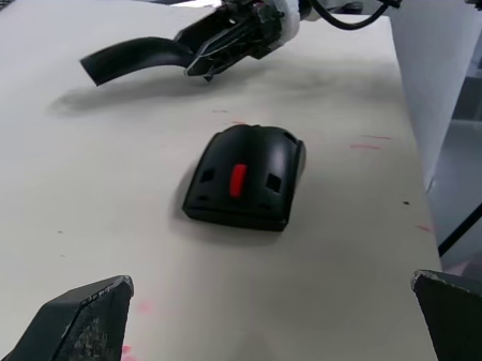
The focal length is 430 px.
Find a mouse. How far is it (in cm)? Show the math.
Location: (251, 165)
Opposite edges: (198, 162), (294, 190)
Size in pixels = √((294 - 198)² + (190 - 162)²) = 100 px
True size ≈ 5.8 cm
Distance = focal length × true size / size in pixels = 430 × 5.8 / 100 = 24.9 cm
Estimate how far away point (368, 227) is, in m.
0.241
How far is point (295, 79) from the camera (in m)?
0.415
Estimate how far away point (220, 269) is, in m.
0.214
